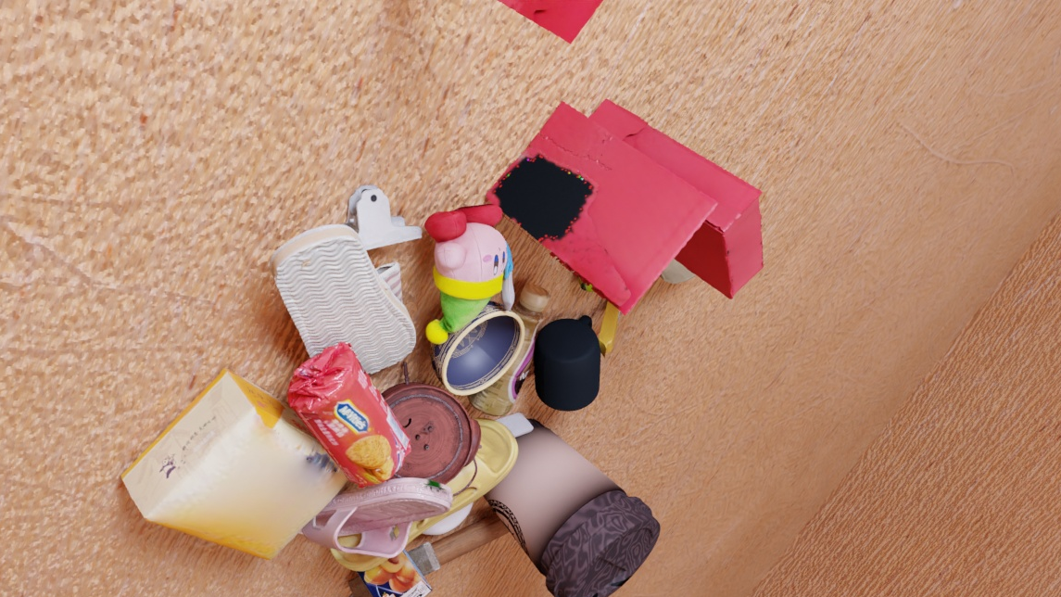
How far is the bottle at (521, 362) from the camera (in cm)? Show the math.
Edges: (544, 289), (485, 414)
True size parallel to the image plane ~ 16.6 cm
Size in pixels = sqrt((544 - 485)**2 + (414 - 289)**2) = 138 px
Focal length ~ 850 px
Distance from the camera = focal length * true size / size in pixels = 850 * 16.6 / 138 = 102.2 cm
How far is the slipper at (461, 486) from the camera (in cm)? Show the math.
Edges: (352, 570), (510, 430)
True size parallel to the image plane ~ 25.8 cm
Size in pixels = sqrt((510 - 352)**2 + (570 - 430)**2) = 211 px
Distance from the camera = focal length * true size / size in pixels = 850 * 25.8 / 211 = 103.9 cm
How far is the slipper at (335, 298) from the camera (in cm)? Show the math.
Edges: (309, 229), (377, 372)
True size parallel to the image plane ~ 14.8 cm
Size in pixels = sqrt((377 - 309)**2 + (372 - 229)**2) = 158 px
Distance from the camera = focal length * true size / size in pixels = 850 * 14.8 / 158 = 79.6 cm
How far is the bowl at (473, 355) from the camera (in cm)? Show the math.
Edges: (441, 382), (523, 321)
True size parallel to the image plane ~ 11.4 cm
Size in pixels = sqrt((523 - 441)**2 + (382 - 321)**2) = 102 px
Distance from the camera = focal length * true size / size in pixels = 850 * 11.4 / 102 = 95.0 cm
